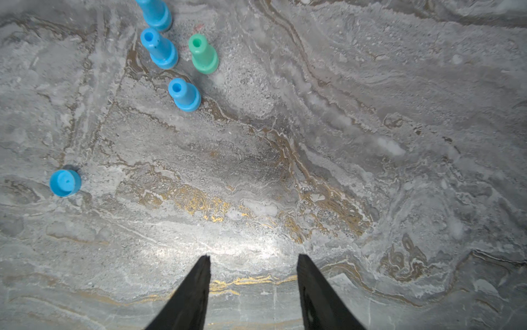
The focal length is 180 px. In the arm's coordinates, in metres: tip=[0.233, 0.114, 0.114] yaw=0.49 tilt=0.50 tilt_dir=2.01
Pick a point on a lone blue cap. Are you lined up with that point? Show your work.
Lone blue cap: pixel (65, 183)
Spot straight below the gripper: (253, 214)
Gap right in the picture ≈ -0.201 m
Gap up in the picture ≈ 0.030 m
Picture right, in the arm's axes = (cos(yaw), sin(yaw)) = (cos(0.49), sin(0.49)) = (0.882, 0.471)
Picture up, in the arm's axes = (-sin(yaw), cos(yaw)) = (-0.471, 0.882)
Move = gap right × picture right + gap up × picture up = -0.201 × (0.882, 0.471) + 0.030 × (-0.471, 0.882) = (-0.191, -0.068) m
Target = tip + move = (0.233, 0.114) + (-0.191, -0.068) = (0.042, 0.046) m
Distance to move = √((-0.191)² + (-0.068)²) = 0.203 m
Lined up (within 0.02 m)? 0.203 ≥ 0.02, so no
